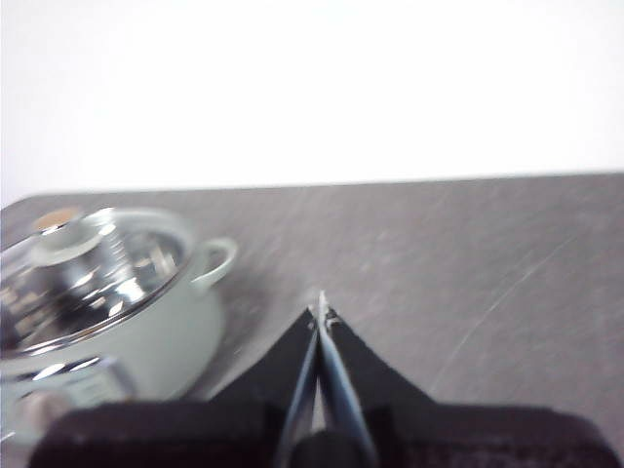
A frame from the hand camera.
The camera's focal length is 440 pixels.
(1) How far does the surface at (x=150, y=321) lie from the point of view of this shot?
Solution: 38.3 cm
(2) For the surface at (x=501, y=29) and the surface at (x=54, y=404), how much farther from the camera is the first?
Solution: 29.3 cm
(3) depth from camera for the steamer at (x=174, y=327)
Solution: 40.4 cm
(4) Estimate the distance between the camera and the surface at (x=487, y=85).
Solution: 69.0 cm
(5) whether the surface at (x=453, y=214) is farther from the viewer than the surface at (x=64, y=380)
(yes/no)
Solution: yes
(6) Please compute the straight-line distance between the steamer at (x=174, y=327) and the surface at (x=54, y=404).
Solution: 10.7 cm
